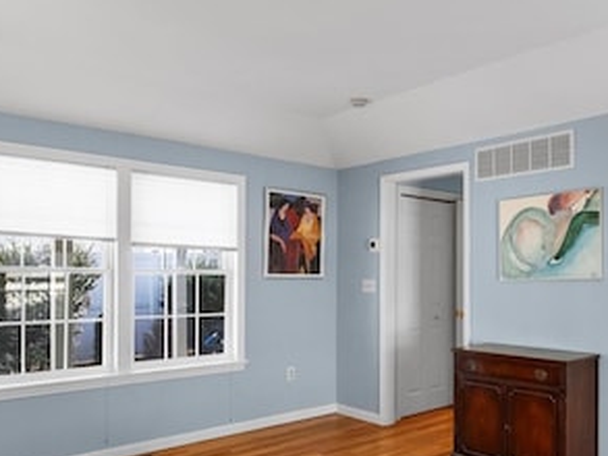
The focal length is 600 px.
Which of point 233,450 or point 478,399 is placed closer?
point 478,399

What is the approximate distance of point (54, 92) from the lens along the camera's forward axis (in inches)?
164

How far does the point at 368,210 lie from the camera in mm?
5355

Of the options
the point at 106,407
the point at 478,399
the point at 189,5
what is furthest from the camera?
the point at 106,407

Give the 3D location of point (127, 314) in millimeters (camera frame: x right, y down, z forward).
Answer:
(-1220, 640, 4563)

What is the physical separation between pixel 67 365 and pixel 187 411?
0.91 m

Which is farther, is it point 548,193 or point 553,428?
point 548,193

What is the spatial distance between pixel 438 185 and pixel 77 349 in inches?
133

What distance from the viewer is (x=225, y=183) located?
508cm

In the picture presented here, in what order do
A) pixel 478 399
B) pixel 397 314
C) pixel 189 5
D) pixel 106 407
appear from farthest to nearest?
pixel 397 314 → pixel 106 407 → pixel 478 399 → pixel 189 5

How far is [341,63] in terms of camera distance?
3.70m

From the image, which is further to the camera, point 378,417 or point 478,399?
point 378,417

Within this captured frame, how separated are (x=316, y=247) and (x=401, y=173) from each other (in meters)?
1.08

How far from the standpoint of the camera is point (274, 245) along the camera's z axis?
5.27 meters

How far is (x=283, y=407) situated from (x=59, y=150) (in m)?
2.65

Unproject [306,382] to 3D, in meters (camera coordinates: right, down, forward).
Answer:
(0.04, 1.41, 5.40)

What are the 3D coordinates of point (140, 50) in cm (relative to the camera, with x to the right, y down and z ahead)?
(-87, -97, 367)

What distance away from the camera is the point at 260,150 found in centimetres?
515

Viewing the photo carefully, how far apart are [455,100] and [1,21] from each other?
2586mm

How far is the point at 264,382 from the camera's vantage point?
202 inches

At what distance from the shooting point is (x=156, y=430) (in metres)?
4.61

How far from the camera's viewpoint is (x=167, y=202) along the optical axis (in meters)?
4.84

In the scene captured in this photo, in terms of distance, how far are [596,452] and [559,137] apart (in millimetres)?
2039
